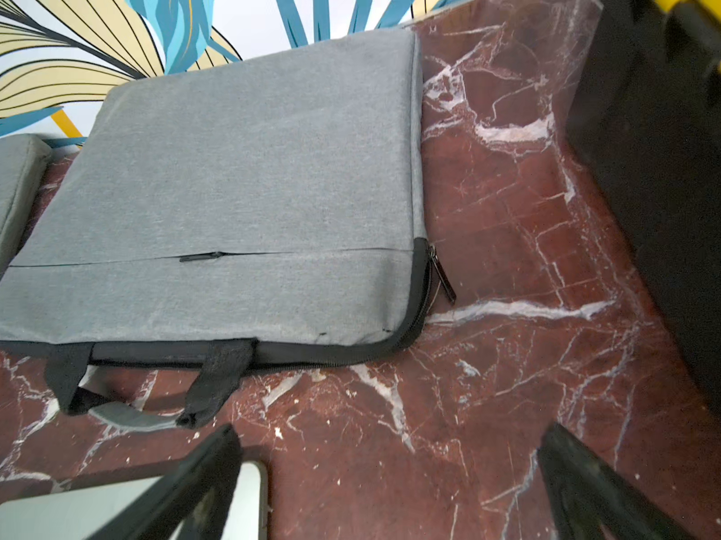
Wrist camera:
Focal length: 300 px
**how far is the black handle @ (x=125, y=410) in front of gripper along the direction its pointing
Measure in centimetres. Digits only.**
9.7

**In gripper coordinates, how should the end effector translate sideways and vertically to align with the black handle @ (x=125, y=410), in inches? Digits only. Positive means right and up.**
(-7.9, -4.2)

